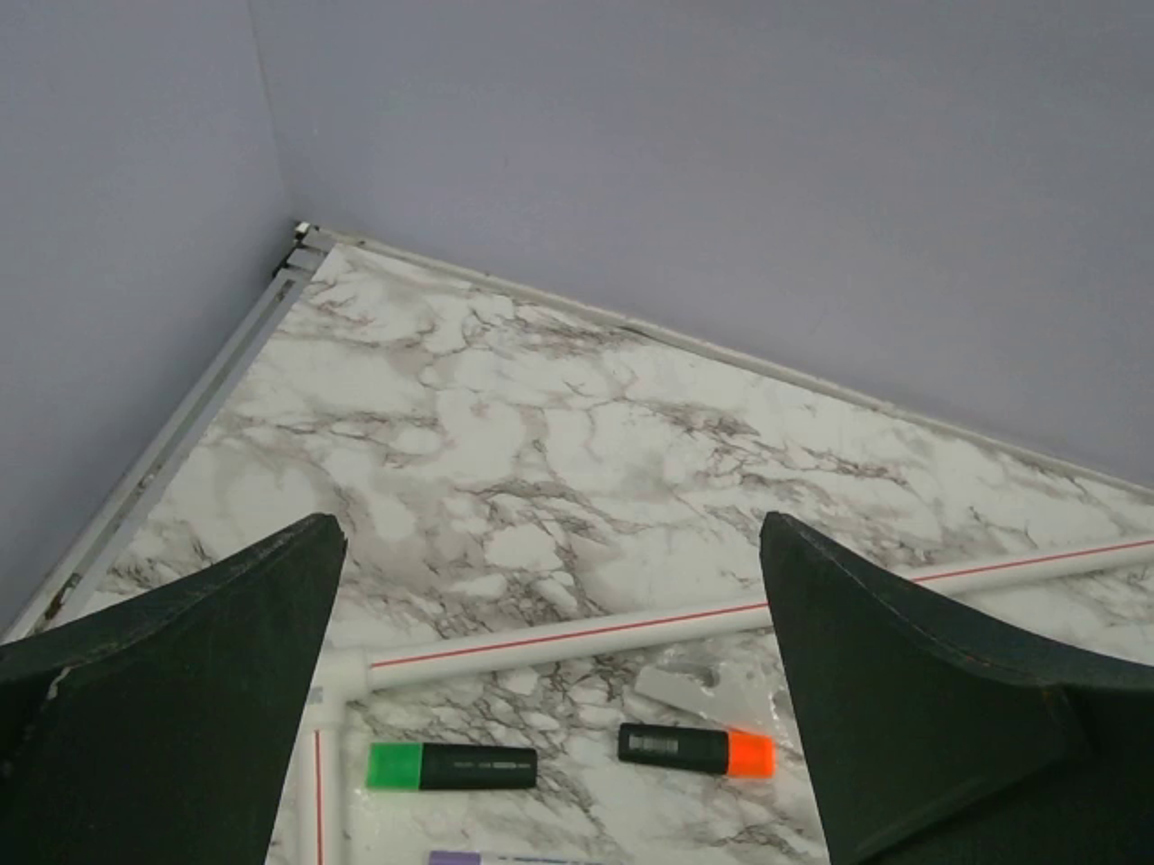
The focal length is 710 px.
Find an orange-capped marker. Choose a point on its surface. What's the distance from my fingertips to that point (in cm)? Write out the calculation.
Where the fingertips would meet: at (550, 531), depth ≈ 14.9 cm
Orange-capped marker: at (740, 755), depth ≈ 46.8 cm
Forward = object depth - fingertip depth = 46.8 - 14.9 = 31.9 cm
Right of the fingertips ≈ 11.1 cm
Down from the fingertips ≈ 19.1 cm
Distance = √(forward² + right² + down²) = √(31.9² + 11.1² + 19.1²) = 38.8 cm
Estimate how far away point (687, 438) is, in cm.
62.4
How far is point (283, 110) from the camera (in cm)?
60.6
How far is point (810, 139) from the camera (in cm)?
51.0
